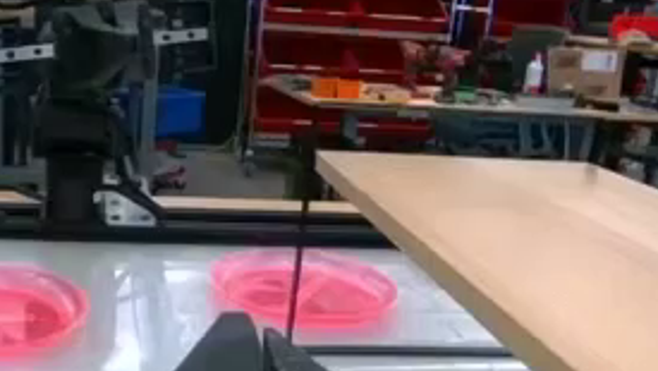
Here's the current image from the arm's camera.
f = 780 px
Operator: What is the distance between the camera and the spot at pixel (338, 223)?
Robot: Somewhere near 32.7 in.
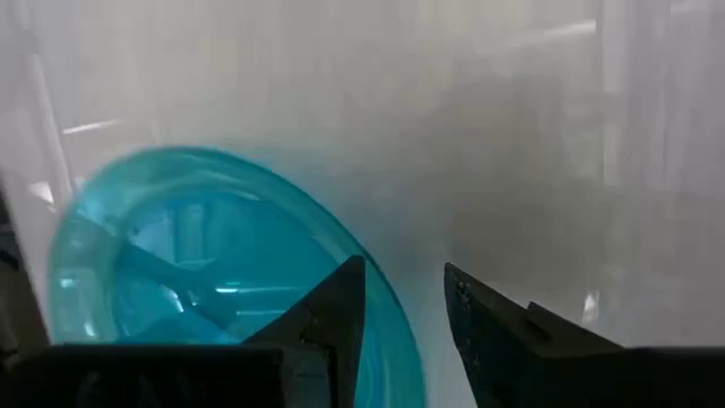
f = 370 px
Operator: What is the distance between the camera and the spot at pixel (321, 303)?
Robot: Somewhere near 2.9 in.
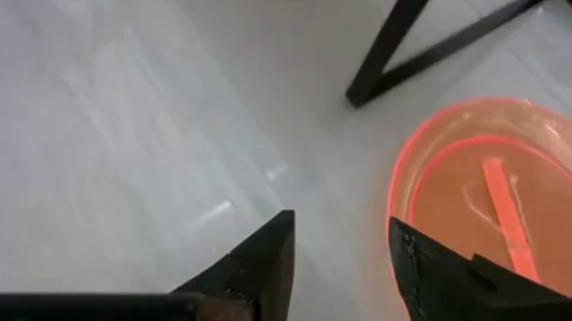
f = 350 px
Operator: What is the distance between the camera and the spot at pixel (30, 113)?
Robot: Somewhere near 6.0 in.
